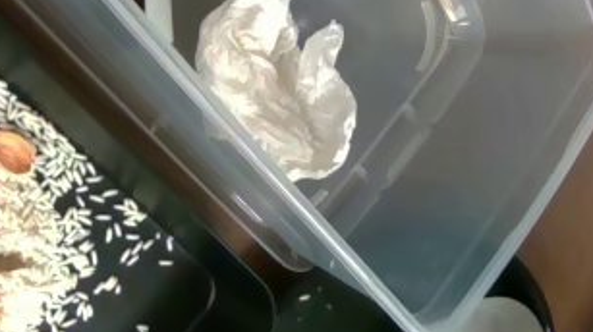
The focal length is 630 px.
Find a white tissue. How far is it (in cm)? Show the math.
Position in the image: (279, 83)
Endpoints: (225, 2), (349, 140)
Size in pixels = √((349 − 225)² + (140 − 2)²) = 186 px
Actual size ≈ 7.3 cm
Depth = focal length × actual size / size in pixels = 630 × 7.3 / 186 = 24.7 cm
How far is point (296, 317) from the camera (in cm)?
34.4
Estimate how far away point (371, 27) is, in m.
0.333
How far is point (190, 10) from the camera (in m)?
0.272
